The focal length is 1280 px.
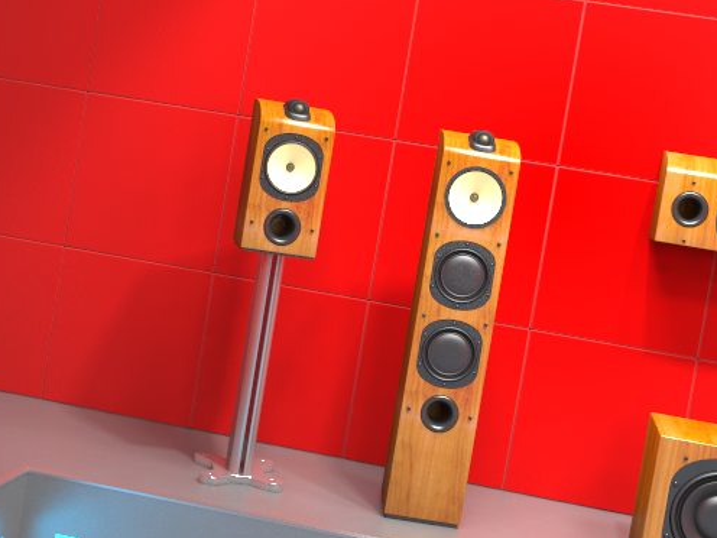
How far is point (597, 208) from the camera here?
3838mm

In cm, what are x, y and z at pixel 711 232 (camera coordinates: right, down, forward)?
(98, -10, 357)

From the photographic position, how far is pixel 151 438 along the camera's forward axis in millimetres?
3858

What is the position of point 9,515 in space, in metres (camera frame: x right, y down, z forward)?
(-0.88, 0.62, 3.25)

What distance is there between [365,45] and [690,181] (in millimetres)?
1064

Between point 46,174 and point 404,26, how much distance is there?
48.6 inches

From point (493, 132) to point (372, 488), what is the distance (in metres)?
1.12

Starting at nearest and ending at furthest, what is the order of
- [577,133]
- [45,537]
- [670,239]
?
[45,537] < [670,239] < [577,133]

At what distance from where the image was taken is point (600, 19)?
380cm

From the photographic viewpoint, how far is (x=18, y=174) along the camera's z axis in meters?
4.11

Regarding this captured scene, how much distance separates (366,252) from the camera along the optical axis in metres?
3.95

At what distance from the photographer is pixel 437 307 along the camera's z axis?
3367 millimetres

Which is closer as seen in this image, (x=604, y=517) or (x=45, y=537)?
(x=45, y=537)

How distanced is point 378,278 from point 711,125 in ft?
3.60

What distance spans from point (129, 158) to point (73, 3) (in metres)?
0.53

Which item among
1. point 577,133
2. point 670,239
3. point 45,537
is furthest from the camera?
point 577,133

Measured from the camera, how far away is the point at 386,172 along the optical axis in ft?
12.9

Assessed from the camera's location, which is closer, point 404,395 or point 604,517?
point 404,395

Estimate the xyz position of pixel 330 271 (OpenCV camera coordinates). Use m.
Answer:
(-0.09, 0.01, 3.97)

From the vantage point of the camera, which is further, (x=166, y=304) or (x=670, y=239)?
(x=166, y=304)

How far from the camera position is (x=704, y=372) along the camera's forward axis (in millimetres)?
3818

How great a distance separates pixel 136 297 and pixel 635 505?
165 centimetres

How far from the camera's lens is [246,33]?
397 centimetres
